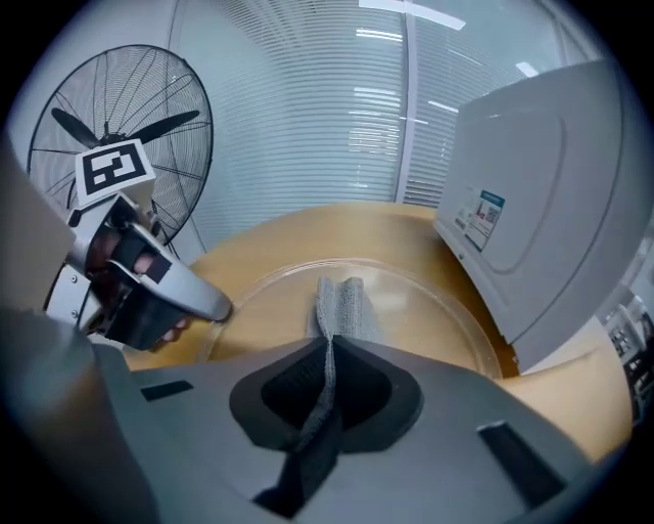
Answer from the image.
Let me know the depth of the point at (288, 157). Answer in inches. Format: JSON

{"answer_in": 20.8}

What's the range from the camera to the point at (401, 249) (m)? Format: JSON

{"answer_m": 0.243}

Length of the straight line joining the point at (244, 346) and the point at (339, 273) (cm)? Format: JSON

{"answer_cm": 12.6}

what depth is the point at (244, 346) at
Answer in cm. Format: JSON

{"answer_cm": 11.3}

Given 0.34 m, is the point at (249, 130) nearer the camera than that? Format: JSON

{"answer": false}

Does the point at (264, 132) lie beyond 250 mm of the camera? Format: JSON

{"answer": true}

